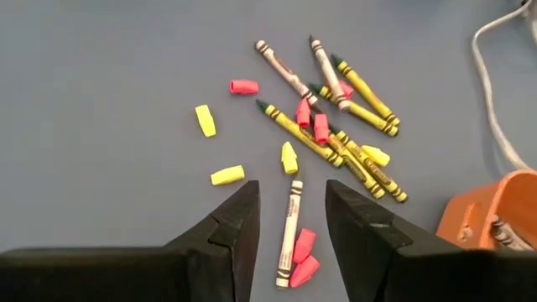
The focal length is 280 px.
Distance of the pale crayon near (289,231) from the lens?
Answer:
0.203 metres
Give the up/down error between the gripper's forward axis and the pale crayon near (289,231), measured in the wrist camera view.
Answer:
down by 0.071 metres
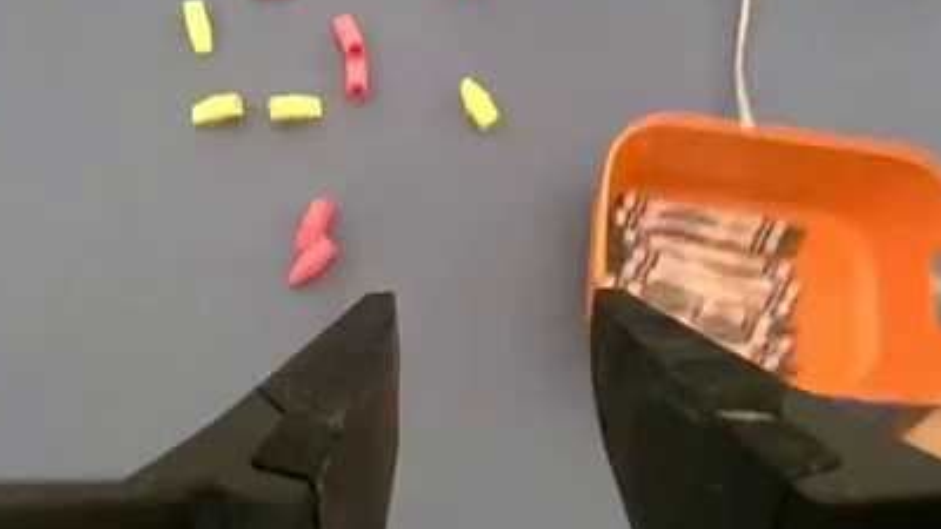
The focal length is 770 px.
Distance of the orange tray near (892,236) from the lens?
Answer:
0.341 metres
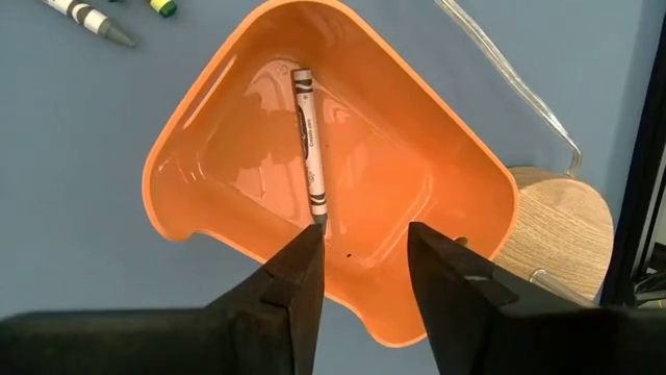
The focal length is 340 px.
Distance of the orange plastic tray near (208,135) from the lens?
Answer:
0.166 metres
